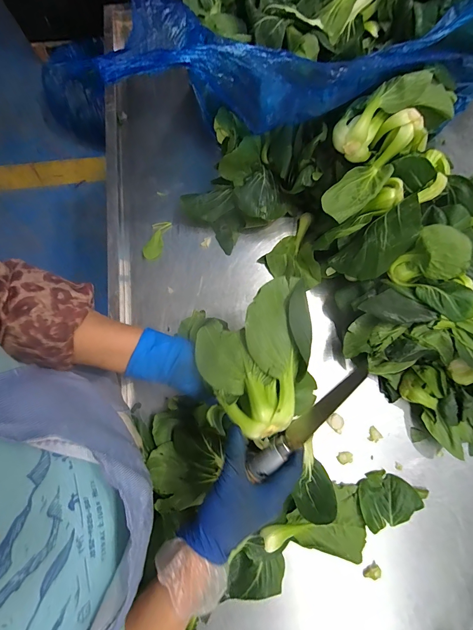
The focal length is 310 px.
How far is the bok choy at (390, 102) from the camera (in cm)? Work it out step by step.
Edge pixels: (332, 140), (453, 87)
True size ≈ 16.8 cm
Size in pixels = √((453 − 332)² + (140 − 87)²) = 132 px
Distance = focal length × true size ÷ size in pixels = 310 × 16.8 ÷ 132 = 39.5 cm
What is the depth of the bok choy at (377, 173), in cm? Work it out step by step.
Edge pixels: (418, 113), (331, 217)
True size ≈ 18.0 cm
Size in pixels = √((418 − 331)² + (217 − 113)²) = 136 px
Distance = focal length × true size ÷ size in pixels = 310 × 18.0 ÷ 136 = 41.0 cm
